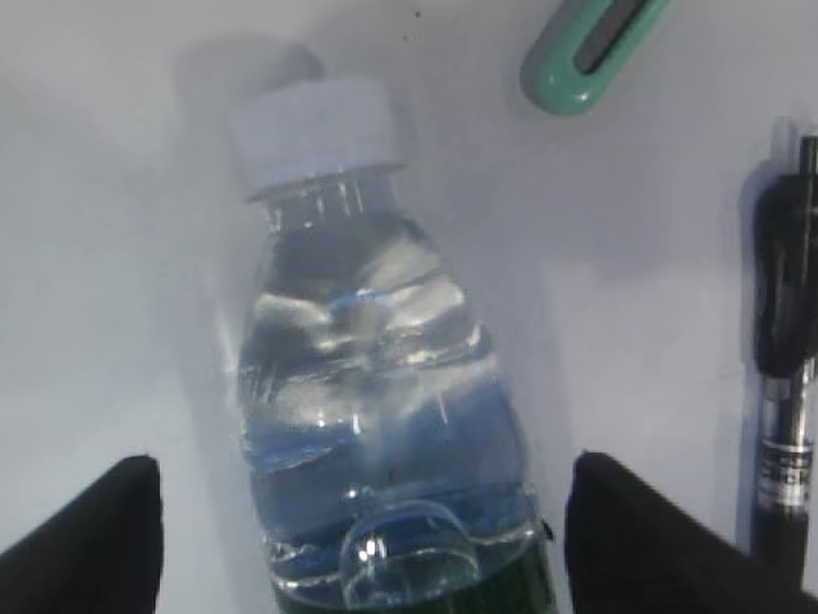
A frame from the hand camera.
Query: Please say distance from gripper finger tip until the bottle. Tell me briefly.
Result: Estimated at 2 cm.
